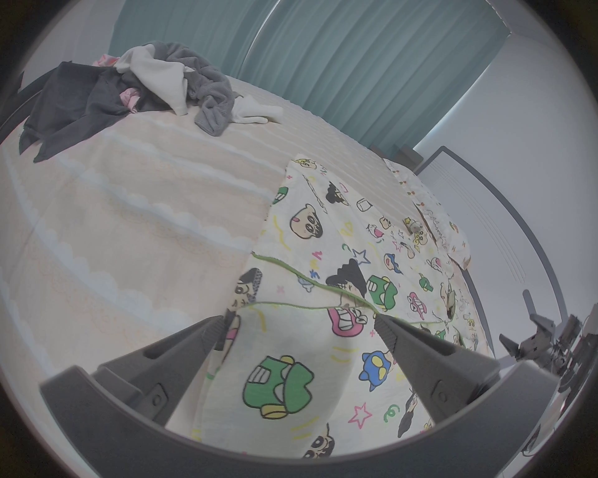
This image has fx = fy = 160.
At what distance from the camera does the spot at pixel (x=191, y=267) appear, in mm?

106 millimeters

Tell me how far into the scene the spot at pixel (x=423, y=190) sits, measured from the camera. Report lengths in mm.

696 millimeters

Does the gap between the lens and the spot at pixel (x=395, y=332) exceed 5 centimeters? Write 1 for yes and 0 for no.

1

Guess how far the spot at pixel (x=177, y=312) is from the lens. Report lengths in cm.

8.5 centimeters

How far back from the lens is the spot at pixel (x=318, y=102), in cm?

103.2 centimeters

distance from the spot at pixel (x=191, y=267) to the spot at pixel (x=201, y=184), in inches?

3.8 inches

